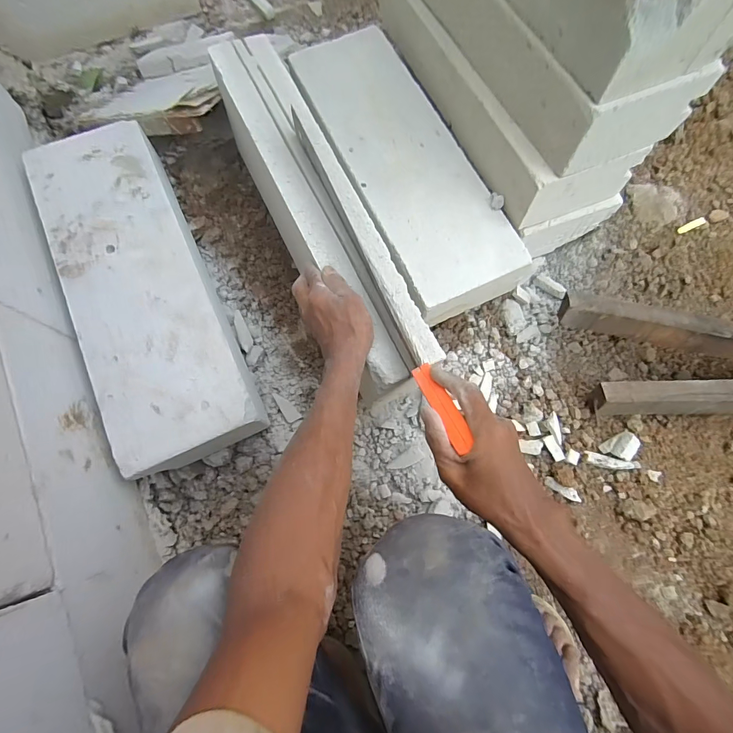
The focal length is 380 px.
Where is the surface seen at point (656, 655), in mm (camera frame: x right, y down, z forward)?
(227, 226, 300)

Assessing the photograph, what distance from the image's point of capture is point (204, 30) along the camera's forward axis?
3.003ft

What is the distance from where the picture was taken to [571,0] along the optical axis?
17.85 inches

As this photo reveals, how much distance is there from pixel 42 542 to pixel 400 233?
2.005 ft

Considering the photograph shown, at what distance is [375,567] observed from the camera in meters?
0.299

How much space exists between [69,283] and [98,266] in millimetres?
50

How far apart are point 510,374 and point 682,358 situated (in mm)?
327

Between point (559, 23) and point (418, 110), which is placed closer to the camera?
point (559, 23)

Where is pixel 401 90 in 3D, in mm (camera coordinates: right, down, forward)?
(66, -525, 729)

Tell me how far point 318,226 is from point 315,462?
33.6 cm

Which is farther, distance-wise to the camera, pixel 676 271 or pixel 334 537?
pixel 676 271

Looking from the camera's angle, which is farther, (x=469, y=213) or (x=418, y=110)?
(x=418, y=110)

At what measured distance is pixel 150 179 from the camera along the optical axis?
0.650 m

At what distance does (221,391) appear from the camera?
0.561 m

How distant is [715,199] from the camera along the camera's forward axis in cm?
80.4

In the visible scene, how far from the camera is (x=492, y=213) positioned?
0.649 m

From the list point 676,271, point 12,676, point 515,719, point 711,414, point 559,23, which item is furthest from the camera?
point 676,271

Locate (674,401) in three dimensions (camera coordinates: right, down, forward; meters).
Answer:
(0.506, 0.057, 0.629)

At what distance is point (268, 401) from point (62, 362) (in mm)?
298

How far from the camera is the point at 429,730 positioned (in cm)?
27.1

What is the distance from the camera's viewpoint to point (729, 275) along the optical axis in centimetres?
75.4

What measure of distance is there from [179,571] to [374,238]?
0.436 metres

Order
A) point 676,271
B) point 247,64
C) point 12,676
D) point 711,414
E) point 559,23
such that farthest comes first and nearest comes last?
point 676,271
point 711,414
point 247,64
point 559,23
point 12,676
